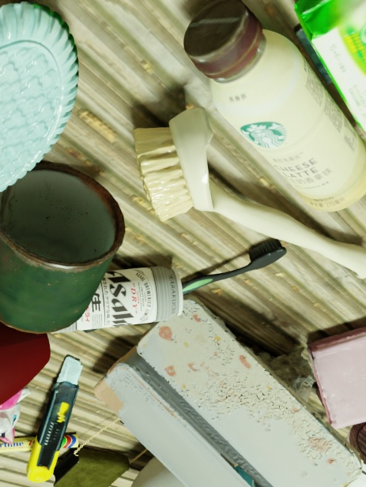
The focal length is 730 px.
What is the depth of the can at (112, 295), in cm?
56.3
